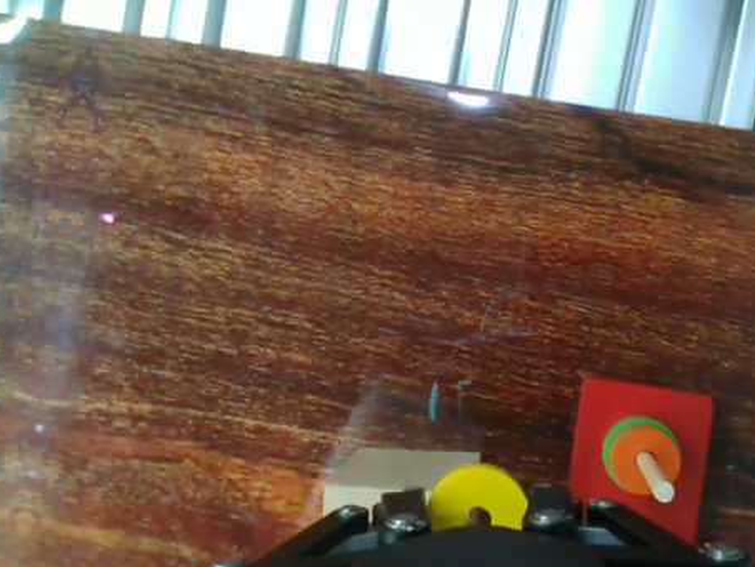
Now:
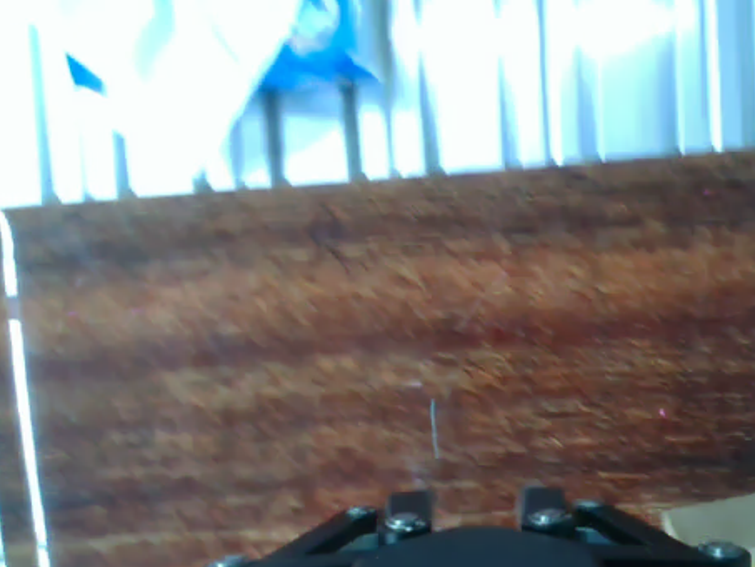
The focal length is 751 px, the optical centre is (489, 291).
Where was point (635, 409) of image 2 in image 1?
[359, 338]
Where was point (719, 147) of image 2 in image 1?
[504, 89]
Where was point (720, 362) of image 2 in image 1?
[455, 310]
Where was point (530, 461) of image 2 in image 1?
[238, 364]
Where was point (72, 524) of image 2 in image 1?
out of view
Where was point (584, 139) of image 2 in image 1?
[373, 48]
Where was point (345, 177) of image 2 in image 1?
[120, 27]
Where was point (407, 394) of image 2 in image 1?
[129, 266]
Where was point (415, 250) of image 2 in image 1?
[171, 118]
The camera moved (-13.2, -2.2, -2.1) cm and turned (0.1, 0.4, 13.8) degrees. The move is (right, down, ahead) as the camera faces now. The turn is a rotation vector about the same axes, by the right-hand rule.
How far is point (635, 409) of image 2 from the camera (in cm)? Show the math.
Match in image 1: (359, 338)
Lens distortion: small
With the camera's turn undone = (359, 338) rotated by (-0.1, -0.4, -13.8) degrees = (369, 370)
Shift in x = 369 - 635 = -266 px
Pixels from centre = 369 - 489 = -120 px
Depth = (focal length * move right - pixels from centre * move ahead) / shift = (751 * (-13.2) - (-120) * (-2.1)) / (-266) = (-9913.2 - 252) / (-266) = -10165.2 / (-266) = 38.2 cm
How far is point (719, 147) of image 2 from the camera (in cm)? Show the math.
Match in image 1: (504, 89)
Lens distortion: small
With the camera's turn undone = (504, 89) rotated by (-0.1, -0.4, -13.8) degrees = (450, 93)
Shift in x = 450 - 719 = -269 px
Pixels from centre = 450 - 489 = -39 px
Depth = (focal length * move right - pixels from centre * move ahead) / shift = (751 * (-13.2) - (-39) * (-2.1)) / (-269) = (-9913.2 - 81.9) / (-269) = -9995.1 / (-269) = 37.2 cm
